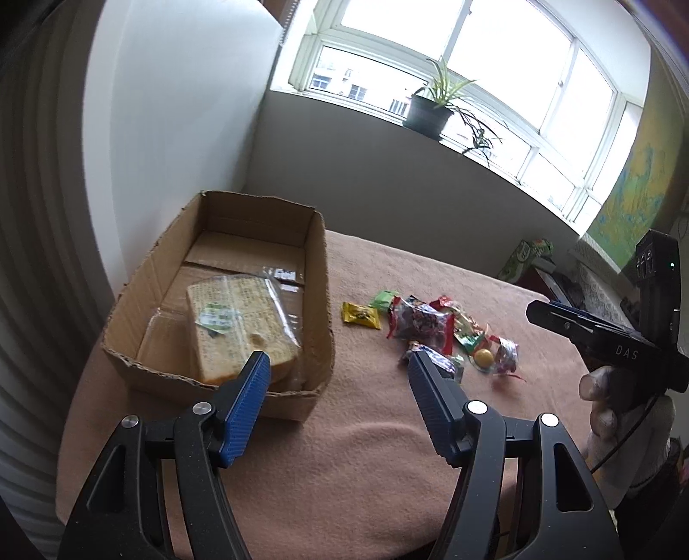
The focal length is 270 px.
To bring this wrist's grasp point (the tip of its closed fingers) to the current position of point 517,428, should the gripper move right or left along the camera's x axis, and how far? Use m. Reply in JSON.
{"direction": "right", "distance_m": 0.059}

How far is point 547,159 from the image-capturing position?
4.306ft

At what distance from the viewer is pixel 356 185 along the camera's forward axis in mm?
791

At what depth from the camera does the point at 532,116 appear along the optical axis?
3.779ft

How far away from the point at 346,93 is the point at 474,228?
39.49 inches

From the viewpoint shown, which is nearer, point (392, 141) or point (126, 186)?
point (126, 186)

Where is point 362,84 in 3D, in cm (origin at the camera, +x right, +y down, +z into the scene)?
(12.4, -110.2, 113.8)

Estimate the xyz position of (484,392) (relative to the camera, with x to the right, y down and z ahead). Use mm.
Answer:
(177, 129, 272)

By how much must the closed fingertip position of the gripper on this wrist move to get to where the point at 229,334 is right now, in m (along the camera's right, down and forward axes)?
(-0.083, 0.001, 0.057)

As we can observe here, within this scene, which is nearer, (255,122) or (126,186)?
(126,186)

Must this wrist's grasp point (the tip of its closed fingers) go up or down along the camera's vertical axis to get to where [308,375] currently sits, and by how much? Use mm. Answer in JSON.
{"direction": "down", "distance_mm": 40}

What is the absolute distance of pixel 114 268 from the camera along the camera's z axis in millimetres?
196

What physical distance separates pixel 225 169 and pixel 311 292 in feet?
1.413

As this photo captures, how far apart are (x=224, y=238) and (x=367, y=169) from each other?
0.572 metres

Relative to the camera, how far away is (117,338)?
5.60 inches

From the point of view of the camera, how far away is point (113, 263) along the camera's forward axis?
0.635 ft

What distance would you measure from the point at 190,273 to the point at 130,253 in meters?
0.081

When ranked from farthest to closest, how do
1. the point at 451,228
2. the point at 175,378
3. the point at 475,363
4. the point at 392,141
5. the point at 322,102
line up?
the point at 451,228, the point at 392,141, the point at 322,102, the point at 475,363, the point at 175,378

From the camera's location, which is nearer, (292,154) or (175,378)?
(175,378)

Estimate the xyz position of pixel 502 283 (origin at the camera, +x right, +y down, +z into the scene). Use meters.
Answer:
(0.363, -0.008, 0.512)

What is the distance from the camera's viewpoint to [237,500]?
0.130 m

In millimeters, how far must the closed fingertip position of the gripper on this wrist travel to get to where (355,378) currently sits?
123

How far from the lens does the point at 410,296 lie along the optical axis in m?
0.369

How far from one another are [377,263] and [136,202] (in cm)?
34.2

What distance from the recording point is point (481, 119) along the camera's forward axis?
4.023 ft

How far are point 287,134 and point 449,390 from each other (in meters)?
0.783

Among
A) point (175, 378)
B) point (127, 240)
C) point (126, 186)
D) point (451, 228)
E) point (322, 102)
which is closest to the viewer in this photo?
point (175, 378)
